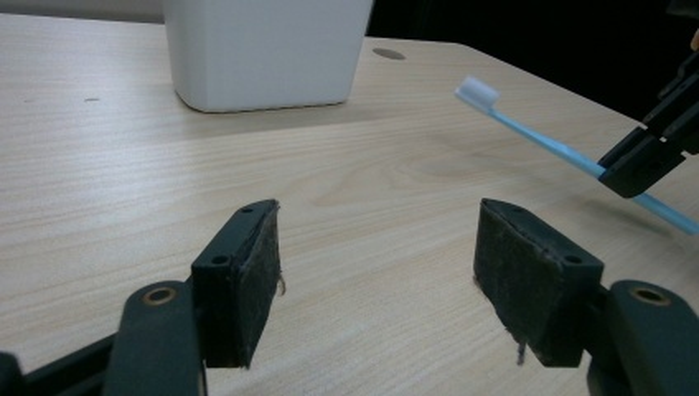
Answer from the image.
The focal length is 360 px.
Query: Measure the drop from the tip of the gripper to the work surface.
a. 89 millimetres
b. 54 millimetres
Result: b. 54 millimetres
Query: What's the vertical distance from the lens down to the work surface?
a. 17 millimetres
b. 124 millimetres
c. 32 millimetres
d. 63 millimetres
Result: b. 124 millimetres
